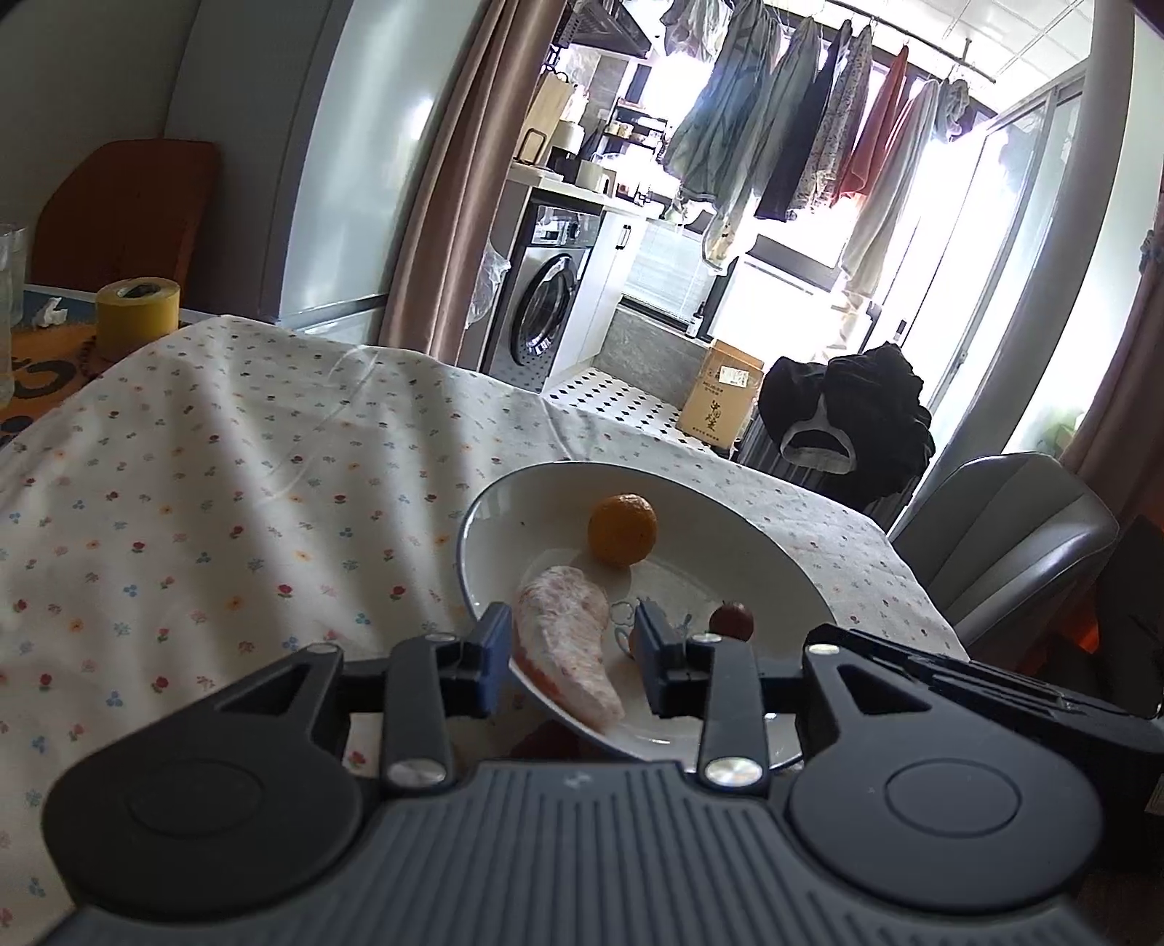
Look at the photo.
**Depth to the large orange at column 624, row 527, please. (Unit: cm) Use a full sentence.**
From the viewpoint of this photo, the large orange at column 624, row 527 is 29 cm away.

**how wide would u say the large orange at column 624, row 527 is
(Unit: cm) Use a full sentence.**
A grasp on the large orange at column 624, row 527 requires a jaw opening of about 4 cm.

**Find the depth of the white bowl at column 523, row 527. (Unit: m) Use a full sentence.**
The white bowl at column 523, row 527 is at a depth of 0.28 m.

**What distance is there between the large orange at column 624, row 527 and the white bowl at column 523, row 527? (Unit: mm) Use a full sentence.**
The distance from the large orange at column 624, row 527 to the white bowl at column 523, row 527 is 54 mm.

